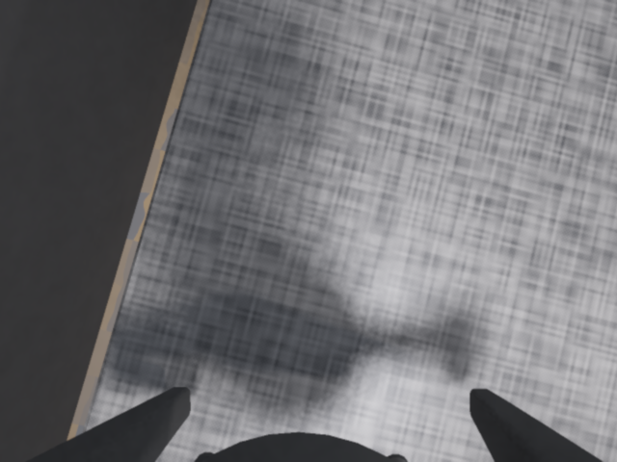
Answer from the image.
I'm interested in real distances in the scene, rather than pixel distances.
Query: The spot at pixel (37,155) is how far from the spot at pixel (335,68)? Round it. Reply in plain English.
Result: Just about 47 cm.
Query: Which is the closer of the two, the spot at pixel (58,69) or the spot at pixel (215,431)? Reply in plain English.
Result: The spot at pixel (215,431), it seems.
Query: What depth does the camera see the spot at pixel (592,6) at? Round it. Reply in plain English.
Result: It's roughly 17 cm from the lens.
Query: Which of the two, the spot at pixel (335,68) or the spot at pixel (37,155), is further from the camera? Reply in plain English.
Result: The spot at pixel (37,155) lies farther out.
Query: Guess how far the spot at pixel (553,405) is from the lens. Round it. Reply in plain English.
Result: Estimated at 16 cm.
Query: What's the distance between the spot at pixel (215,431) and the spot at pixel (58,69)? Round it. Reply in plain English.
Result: approx 50 cm
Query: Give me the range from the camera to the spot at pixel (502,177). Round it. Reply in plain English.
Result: Maybe 17 cm.
